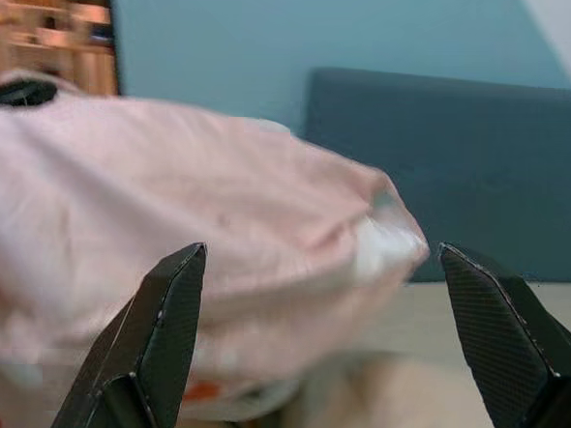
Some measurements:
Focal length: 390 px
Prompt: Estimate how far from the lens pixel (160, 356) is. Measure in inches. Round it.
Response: In camera coordinates, pixel (160, 356) has a depth of 3 inches.

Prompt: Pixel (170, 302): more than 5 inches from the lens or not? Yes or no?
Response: No

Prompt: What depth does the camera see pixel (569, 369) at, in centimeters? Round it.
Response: The estimated depth of pixel (569, 369) from the camera is 7 centimeters.

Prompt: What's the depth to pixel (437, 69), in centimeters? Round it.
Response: Along the camera's viewing axis, pixel (437, 69) is 86 centimeters out.

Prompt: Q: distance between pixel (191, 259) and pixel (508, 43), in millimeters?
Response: The actual distance between pixel (191, 259) and pixel (508, 43) is close to 965 millimeters.

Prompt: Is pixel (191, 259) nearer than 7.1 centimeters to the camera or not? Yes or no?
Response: No

